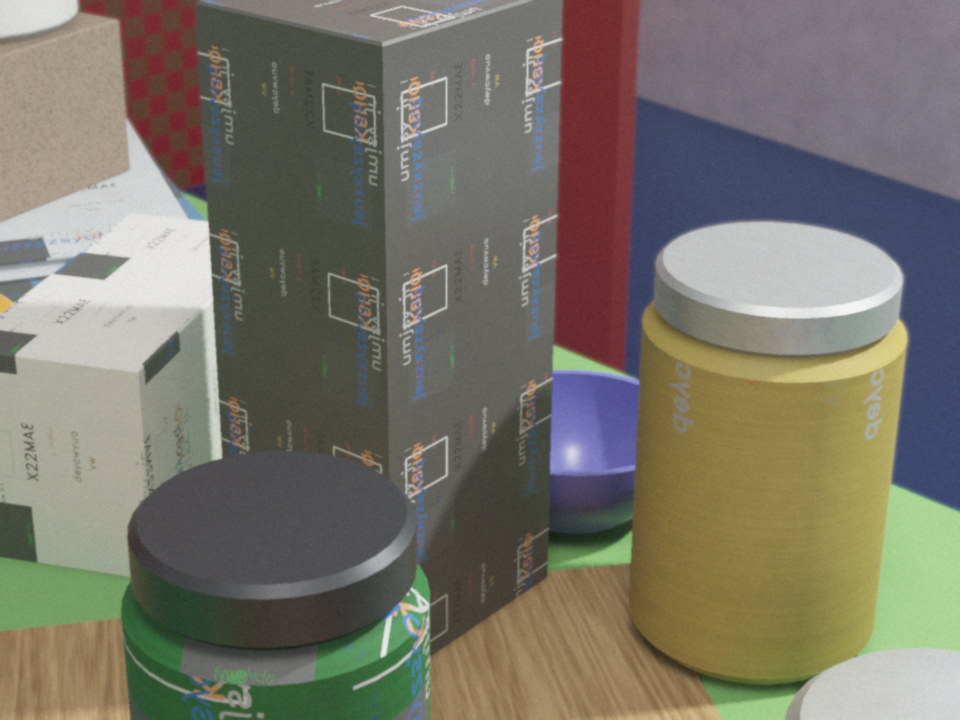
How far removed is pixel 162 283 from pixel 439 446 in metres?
0.147

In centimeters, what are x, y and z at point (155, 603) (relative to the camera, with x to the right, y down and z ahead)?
(-6.4, 4.8, 36.4)

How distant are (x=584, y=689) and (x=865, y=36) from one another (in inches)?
120.96

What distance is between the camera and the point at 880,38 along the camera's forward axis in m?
3.435

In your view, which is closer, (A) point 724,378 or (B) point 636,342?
(A) point 724,378

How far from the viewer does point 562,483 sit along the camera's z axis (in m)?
0.603

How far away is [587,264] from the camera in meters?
2.351

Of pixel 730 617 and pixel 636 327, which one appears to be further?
pixel 636 327

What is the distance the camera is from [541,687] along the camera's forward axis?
0.553 meters

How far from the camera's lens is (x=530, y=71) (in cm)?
52.5

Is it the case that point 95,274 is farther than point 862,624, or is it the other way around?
point 95,274

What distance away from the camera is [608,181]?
2.281 meters

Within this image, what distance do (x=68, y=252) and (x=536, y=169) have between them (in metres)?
0.279

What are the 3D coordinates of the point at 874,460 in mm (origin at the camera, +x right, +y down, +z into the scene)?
(113, 29, 529)

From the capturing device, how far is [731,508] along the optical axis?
0.526 m

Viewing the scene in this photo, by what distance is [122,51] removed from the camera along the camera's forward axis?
3240mm

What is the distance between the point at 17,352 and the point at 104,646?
9.7 cm
